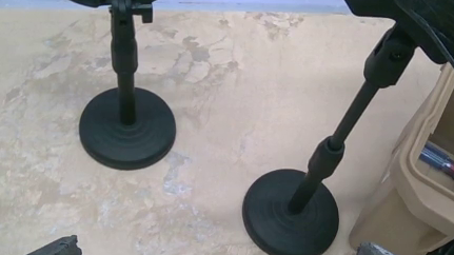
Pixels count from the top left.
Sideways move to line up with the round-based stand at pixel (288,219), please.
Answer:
Right 5.8 cm.
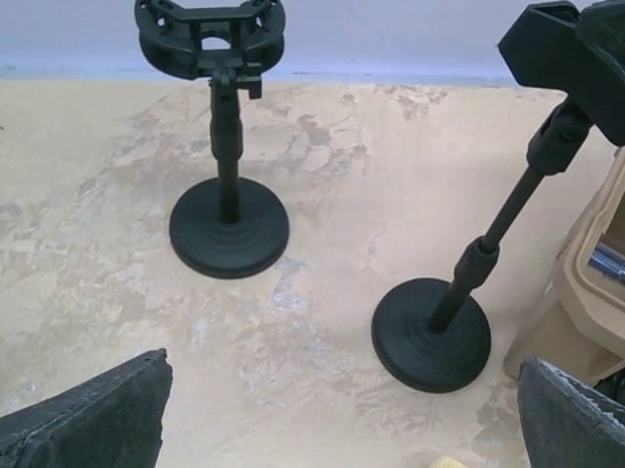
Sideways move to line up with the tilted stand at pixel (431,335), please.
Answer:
Right 5.8 cm.
